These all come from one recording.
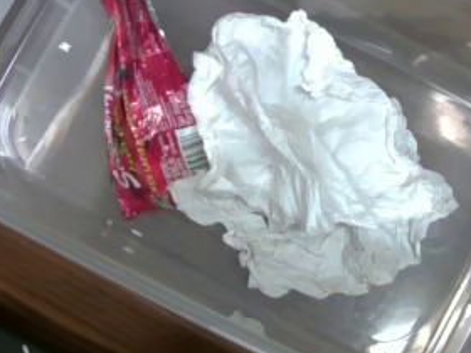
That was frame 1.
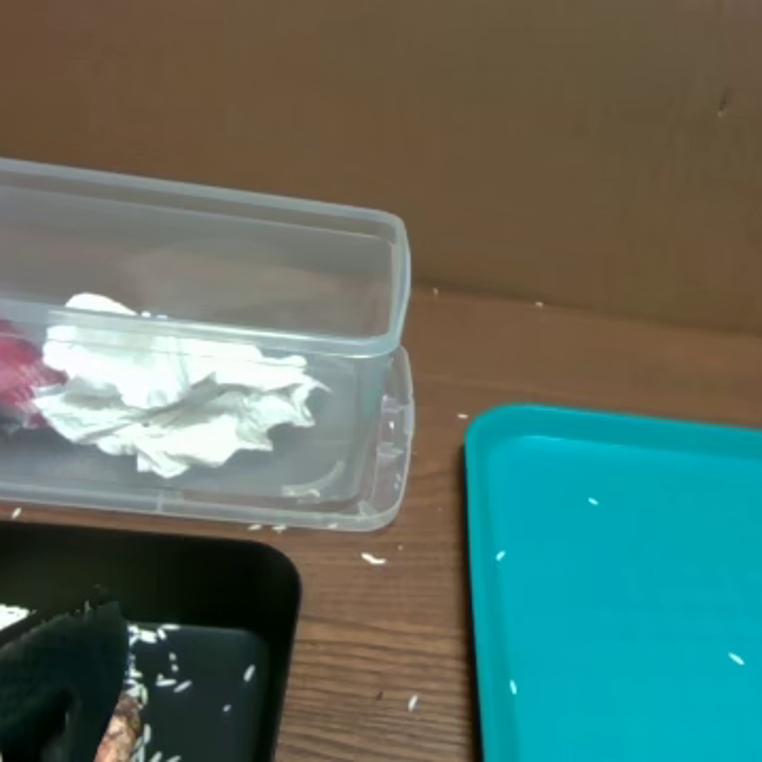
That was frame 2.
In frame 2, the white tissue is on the left.
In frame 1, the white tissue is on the right.
